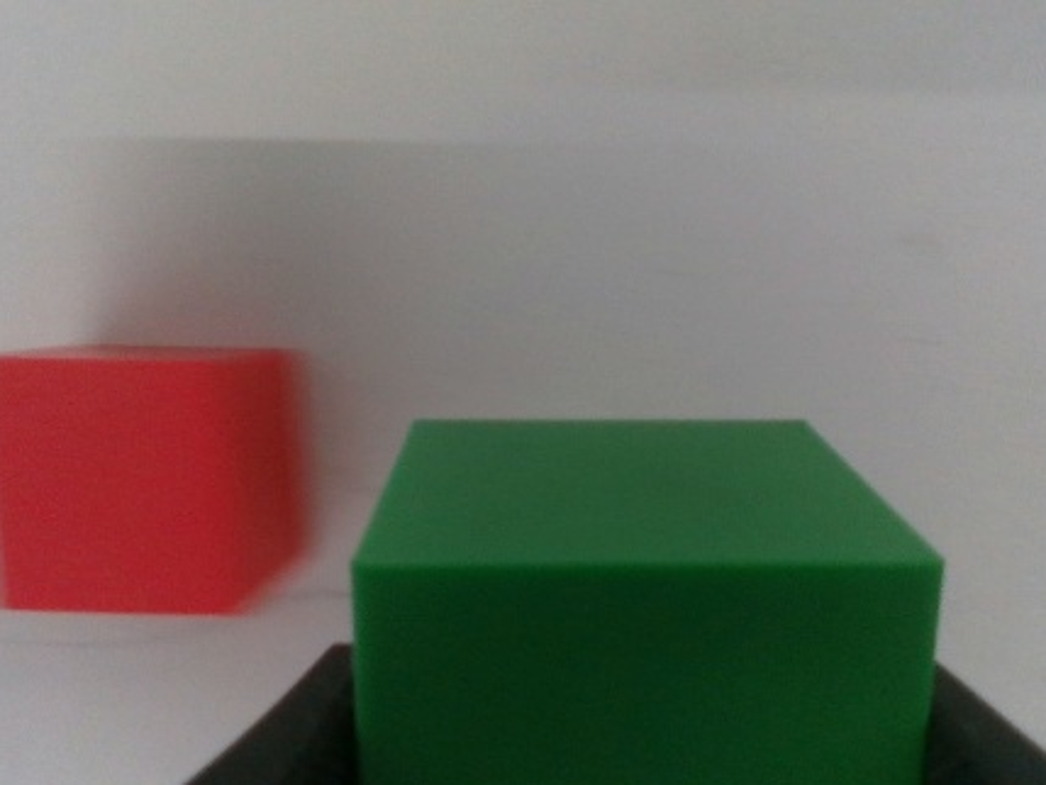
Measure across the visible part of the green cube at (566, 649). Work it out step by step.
True span ~ 5.2 cm
Endpoints: (357, 649), (932, 649)
Span in pixels = 932 - 357 = 575 px
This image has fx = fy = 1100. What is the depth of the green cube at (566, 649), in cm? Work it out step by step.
Depth = focal length * true span / span in pixels = 1100 * 5.2 / 575 = 9.9 cm
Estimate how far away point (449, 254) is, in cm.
25.1
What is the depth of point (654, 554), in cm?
10.1
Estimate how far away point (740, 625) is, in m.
0.100
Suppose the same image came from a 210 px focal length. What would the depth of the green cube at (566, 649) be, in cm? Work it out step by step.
Depth = focal length * true span / span in pixels = 210 * 5.2 / 575 = 1.9 cm
